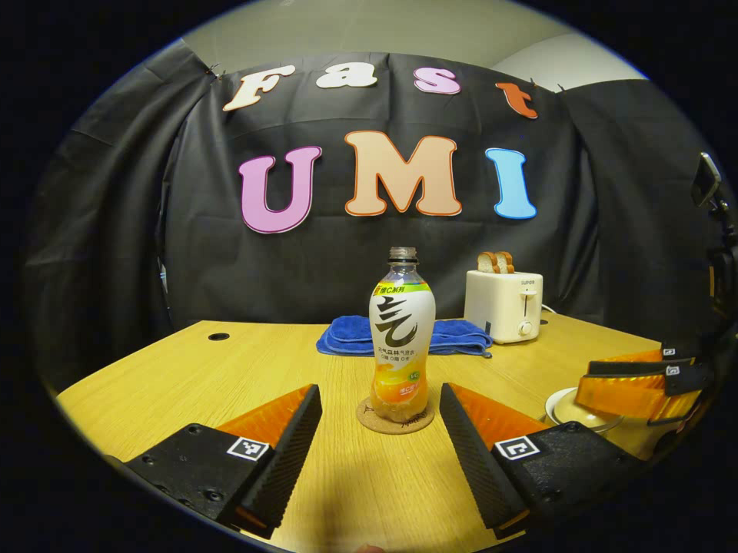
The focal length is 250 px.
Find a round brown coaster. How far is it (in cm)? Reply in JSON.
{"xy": [370, 419], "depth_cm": 22.8}
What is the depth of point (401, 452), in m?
0.18
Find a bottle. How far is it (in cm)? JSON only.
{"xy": [400, 304], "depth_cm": 20.0}
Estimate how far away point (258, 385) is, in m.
0.30
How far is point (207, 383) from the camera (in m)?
0.27
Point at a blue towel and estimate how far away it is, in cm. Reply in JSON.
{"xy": [459, 336], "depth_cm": 45.4}
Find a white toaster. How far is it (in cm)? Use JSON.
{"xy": [503, 296], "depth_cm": 44.7}
